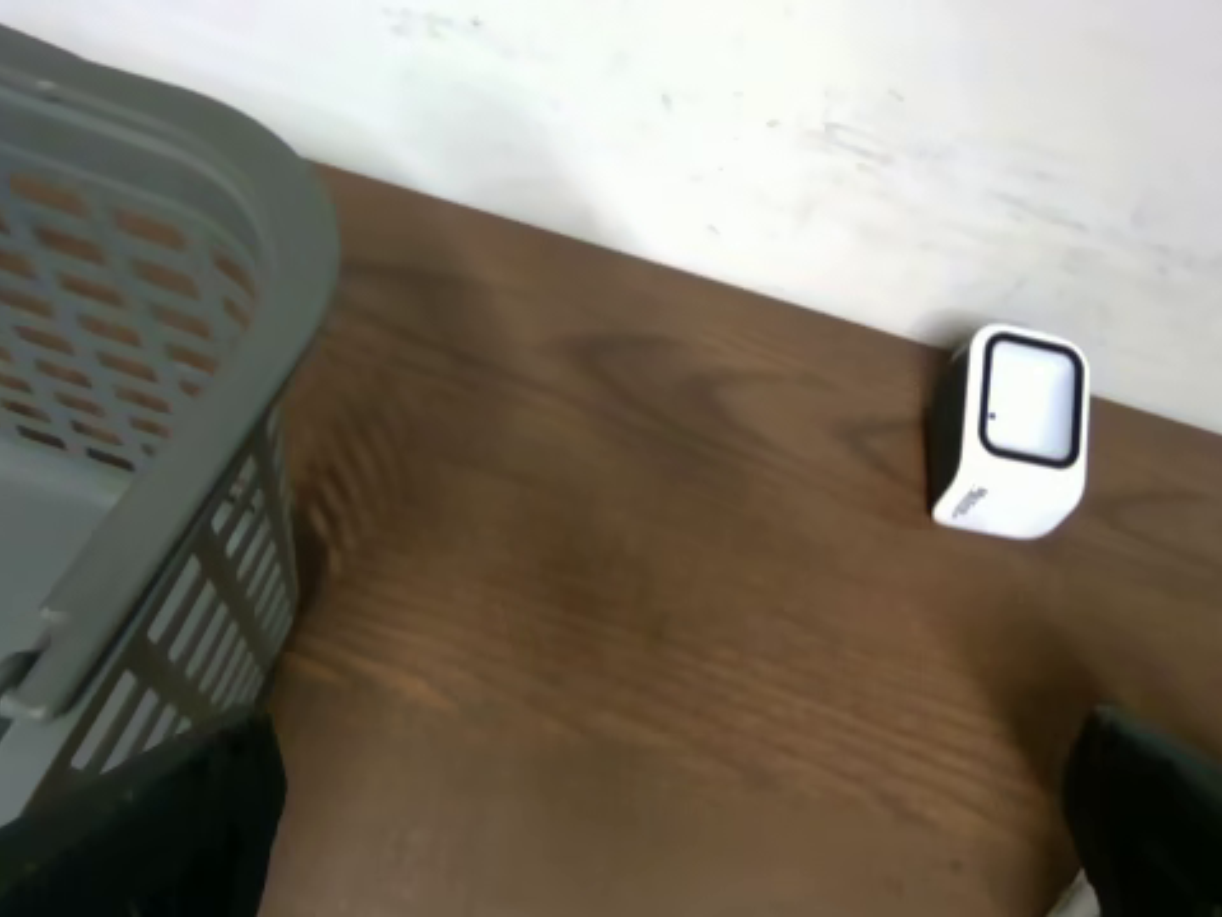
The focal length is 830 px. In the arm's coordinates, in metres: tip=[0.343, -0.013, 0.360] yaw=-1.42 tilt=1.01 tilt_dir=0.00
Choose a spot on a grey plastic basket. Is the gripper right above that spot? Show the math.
Grey plastic basket: at (92, 245)
Where the gripper would land: (488, 901)
Gap right in the picture: about -0.196 m
Gap up in the picture: about 0.224 m
Picture right, in the arm's axes = (cos(yaw), sin(yaw)) = (cos(-1.42), sin(-1.42)) = (0.150, -0.989)
Picture up, in the arm's axes = (-sin(yaw), cos(yaw)) = (0.989, 0.150)
Move = gap right * picture right + gap up * picture up = -0.196 * (0.150, -0.989) + 0.224 * (0.989, 0.150) = (0.192, 0.227) m
New position = tip + move = (0.343, -0.013) + (0.192, 0.227) = (0.535, 0.214) m
Distance to move = sqrt(0.192^2 + 0.227^2) = 0.297 m
Lined up (within 0.02 m)? 0.297 >= 0.02, so no
